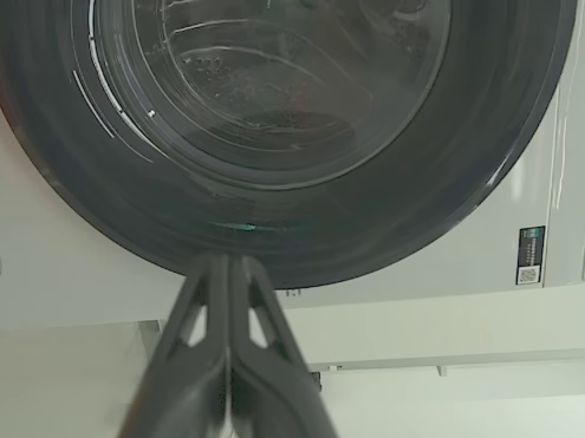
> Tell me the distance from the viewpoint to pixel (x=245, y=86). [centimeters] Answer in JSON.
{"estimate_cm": 52}
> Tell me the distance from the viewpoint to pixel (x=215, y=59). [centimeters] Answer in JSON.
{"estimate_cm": 51}
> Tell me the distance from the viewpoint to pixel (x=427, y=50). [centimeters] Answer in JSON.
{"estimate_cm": 48}
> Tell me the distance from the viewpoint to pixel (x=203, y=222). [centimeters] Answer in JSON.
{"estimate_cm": 53}
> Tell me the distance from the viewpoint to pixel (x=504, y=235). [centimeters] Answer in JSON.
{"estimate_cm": 56}
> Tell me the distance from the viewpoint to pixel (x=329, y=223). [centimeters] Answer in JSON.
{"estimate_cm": 53}
